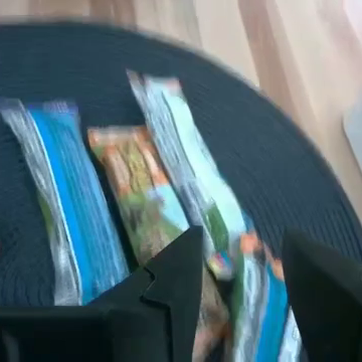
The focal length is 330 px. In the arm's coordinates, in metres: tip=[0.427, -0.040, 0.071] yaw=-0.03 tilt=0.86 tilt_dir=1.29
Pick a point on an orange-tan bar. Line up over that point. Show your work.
Orange-tan bar: at (131, 181)
Going straight down, the gripper lands at: (187, 283)
Error right in the image ≈ -0.037 m
Error up in the image ≈ 0.050 m
Image right, in the arm's axes = (cos(yaw), sin(yaw)) = (cos(-0.03), sin(-0.03)) = (1.000, -0.030)
Image up, in the arm's axes = (-sin(yaw), cos(yaw)) = (0.030, 1.000)
Move = error right * image right + error up * image up = -0.037 * (1.000, -0.030) + 0.050 * (0.030, 1.000) = (-0.035, 0.051) m
Target = tip + move = (0.427, -0.040) + (-0.035, 0.051) = (0.392, 0.011) m
Distance to move = sqrt((-0.035)^2 + 0.051^2) = 0.062 m
Lined up already (within 0.02 m)? 0.062 >= 0.02, so no
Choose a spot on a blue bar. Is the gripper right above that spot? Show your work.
Blue bar: at (61, 191)
Going straight down, the gripper lands at: (187, 283)
Error right in the image ≈ -0.070 m
Error up in the image ≈ 0.038 m
Image right, in the arm's axes = (cos(yaw), sin(yaw)) = (cos(-0.03), sin(-0.03)) = (1.000, -0.030)
Image up, in the arm's axes = (-sin(yaw), cos(yaw)) = (0.030, 1.000)
Move = error right * image right + error up * image up = -0.070 * (1.000, -0.030) + 0.038 * (0.030, 1.000) = (-0.069, 0.040) m
Target = tip + move = (0.427, -0.040) + (-0.069, 0.040) = (0.358, 0.000) m
Distance to move = sqrt((-0.069)^2 + 0.040^2) = 0.080 m
Lined up (within 0.02 m)? 0.080 >= 0.02, so no
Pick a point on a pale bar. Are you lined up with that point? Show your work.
Pale bar: at (186, 172)
Going straight down, the gripper lands at: (187, 283)
Error right in the image ≈ -0.006 m
Error up in the image ≈ 0.061 m
Image right, in the arm's axes = (cos(yaw), sin(yaw)) = (cos(-0.03), sin(-0.03)) = (1.000, -0.030)
Image up, in the arm's axes = (-sin(yaw), cos(yaw)) = (0.030, 1.000)
Move = error right * image right + error up * image up = -0.006 * (1.000, -0.030) + 0.061 * (0.030, 1.000) = (-0.004, 0.061) m
Target = tip + move = (0.427, -0.040) + (-0.004, 0.061) = (0.423, 0.021) m
Distance to move = sqrt((-0.004)^2 + 0.061^2) = 0.061 m
Lined up (within 0.02 m)? 0.061 >= 0.02, so no
